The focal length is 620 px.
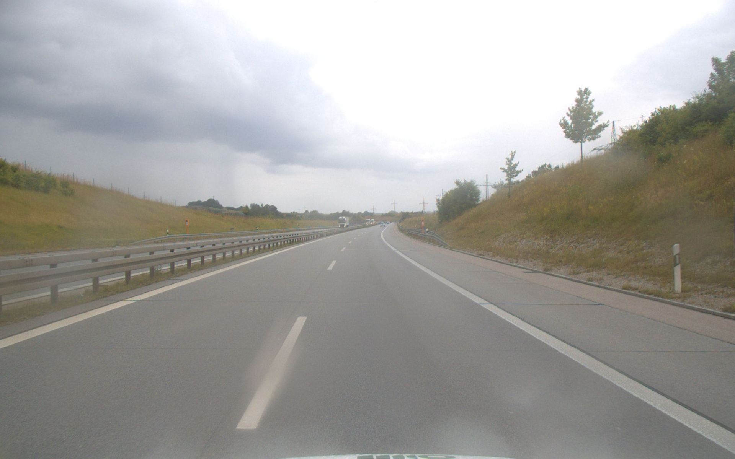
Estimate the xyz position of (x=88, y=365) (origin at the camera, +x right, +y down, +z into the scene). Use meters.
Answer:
(-3.14, 1.46, 6.82)

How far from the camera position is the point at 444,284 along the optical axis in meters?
16.9

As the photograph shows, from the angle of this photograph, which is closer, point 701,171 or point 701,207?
point 701,207

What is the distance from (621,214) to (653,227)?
433 cm

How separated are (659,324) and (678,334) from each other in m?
1.02

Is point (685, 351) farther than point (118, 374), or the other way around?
point (685, 351)

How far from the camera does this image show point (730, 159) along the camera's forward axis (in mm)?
22567

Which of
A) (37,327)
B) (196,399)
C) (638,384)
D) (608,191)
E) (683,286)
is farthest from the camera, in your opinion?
(608,191)

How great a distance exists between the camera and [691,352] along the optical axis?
25.7ft

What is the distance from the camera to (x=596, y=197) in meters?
31.5

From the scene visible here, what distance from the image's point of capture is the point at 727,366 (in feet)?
23.1

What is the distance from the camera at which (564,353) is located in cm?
770

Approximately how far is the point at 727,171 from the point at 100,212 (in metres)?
58.9

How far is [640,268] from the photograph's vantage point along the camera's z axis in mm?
17802

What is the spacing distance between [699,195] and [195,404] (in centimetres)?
1972

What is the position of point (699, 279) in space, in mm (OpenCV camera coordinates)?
(7764, 1218, 14693)

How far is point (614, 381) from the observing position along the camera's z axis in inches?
247

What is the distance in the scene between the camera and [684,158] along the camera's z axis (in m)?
28.4

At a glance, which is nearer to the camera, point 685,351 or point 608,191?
point 685,351

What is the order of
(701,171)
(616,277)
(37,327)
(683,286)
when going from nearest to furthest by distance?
(37,327) → (683,286) → (616,277) → (701,171)

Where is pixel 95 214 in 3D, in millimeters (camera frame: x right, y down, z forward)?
(-28283, -1080, 62791)

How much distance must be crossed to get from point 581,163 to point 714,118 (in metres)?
18.1

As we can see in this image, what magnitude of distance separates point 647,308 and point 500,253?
66.9 feet
